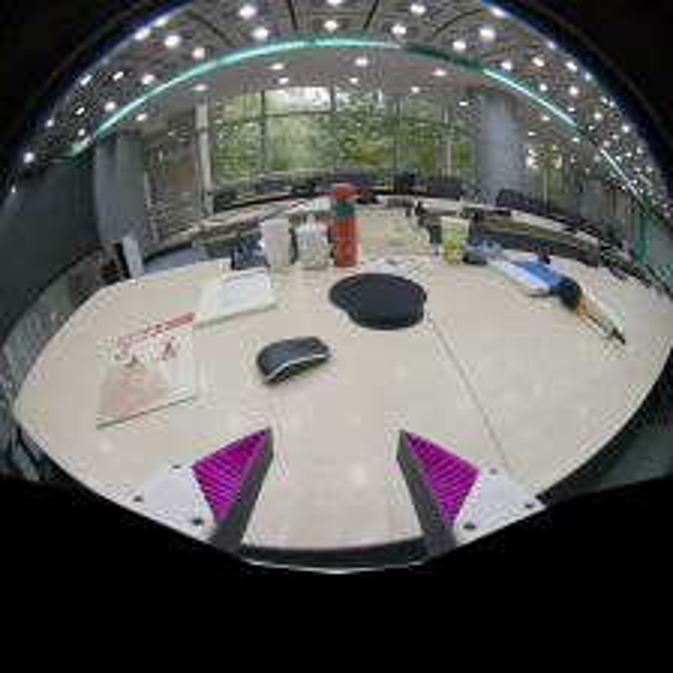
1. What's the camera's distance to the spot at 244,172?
It's about 431.0 cm away.
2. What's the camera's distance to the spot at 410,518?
It's about 19.1 cm away.
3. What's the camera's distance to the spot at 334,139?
It's about 421.2 cm away.
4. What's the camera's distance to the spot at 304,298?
It's about 55.4 cm away.
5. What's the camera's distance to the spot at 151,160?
It's about 340.1 cm away.
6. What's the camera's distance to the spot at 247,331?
It's about 46.1 cm away.
